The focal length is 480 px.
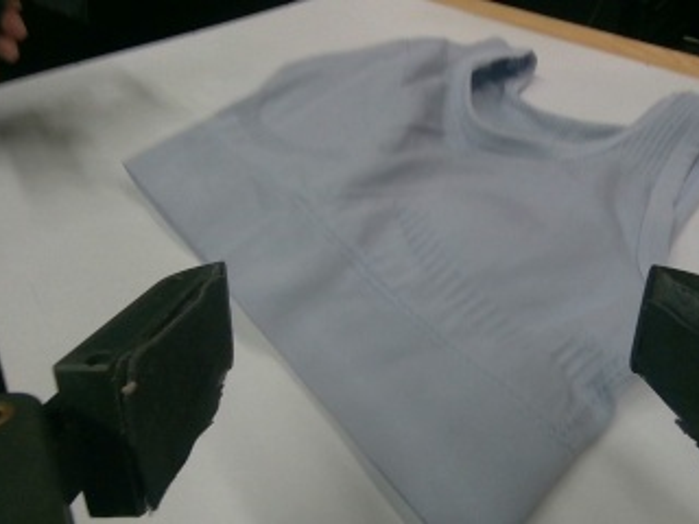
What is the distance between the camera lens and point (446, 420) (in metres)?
0.180

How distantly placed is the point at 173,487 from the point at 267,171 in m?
0.175

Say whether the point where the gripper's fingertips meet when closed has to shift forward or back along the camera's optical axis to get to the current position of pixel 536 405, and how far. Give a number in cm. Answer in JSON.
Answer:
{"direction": "forward", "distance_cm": 6.6}

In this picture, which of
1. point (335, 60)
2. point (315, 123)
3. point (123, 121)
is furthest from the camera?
point (123, 121)

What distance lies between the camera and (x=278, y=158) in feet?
0.959

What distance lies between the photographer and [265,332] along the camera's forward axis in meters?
0.224

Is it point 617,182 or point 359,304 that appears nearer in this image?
point 359,304

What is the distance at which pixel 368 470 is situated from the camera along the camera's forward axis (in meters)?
0.177

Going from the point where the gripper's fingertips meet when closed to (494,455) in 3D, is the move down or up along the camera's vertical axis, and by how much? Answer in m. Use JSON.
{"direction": "down", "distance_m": 0.063}

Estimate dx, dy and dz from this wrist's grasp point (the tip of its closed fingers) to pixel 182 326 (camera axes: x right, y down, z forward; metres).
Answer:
(-0.042, 0.003, -0.037)

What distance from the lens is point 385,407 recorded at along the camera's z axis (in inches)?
7.41

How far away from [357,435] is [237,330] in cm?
8.4

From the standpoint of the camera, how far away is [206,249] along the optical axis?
0.274 meters

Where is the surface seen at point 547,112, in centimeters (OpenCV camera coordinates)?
(14.0, -10.6, 32.6)

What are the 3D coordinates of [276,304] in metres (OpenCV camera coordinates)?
(-0.034, 0.020, 0.229)

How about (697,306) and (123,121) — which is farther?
(123,121)

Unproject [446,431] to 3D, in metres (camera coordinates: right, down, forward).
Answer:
(0.037, 0.064, 0.177)

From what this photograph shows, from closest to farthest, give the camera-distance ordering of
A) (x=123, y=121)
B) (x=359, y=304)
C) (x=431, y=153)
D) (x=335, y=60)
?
(x=359, y=304) < (x=431, y=153) < (x=335, y=60) < (x=123, y=121)

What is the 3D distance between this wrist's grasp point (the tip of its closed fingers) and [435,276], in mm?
114

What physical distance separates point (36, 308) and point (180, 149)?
0.129m

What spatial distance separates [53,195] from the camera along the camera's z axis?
1.104 ft

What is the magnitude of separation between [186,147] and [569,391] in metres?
0.272

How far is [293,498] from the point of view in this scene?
0.174 meters

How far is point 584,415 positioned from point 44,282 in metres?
0.279

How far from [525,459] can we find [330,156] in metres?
0.189

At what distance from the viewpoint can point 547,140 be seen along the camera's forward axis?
30.1 cm

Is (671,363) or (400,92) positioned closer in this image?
(671,363)
